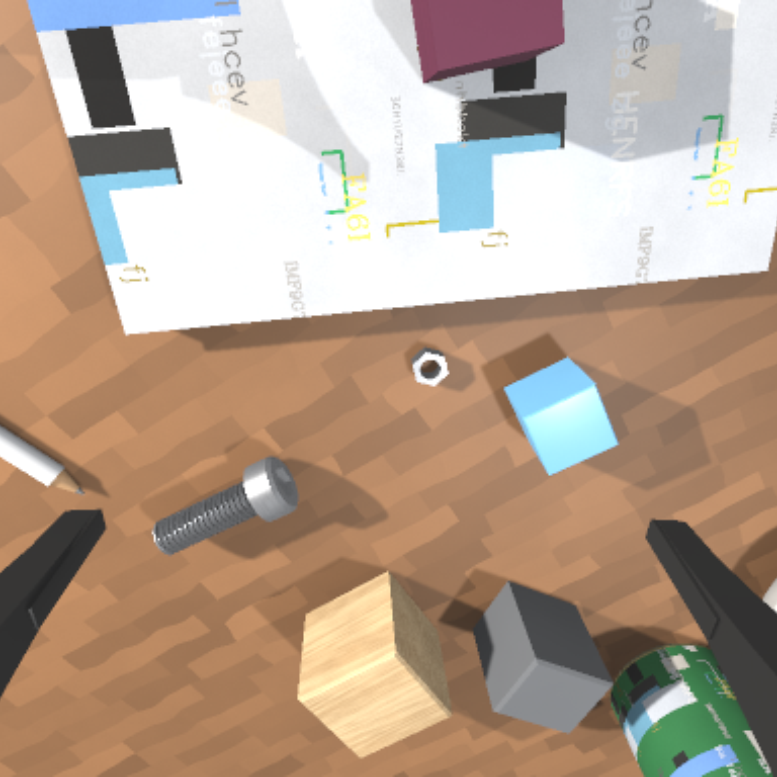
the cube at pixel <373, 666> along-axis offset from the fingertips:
70 millimetres
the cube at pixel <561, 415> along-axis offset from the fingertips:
99 millimetres
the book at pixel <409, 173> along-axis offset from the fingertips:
114 millimetres
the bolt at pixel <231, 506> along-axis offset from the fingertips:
99 millimetres
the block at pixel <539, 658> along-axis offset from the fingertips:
76 millimetres
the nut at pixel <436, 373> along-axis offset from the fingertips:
122 millimetres
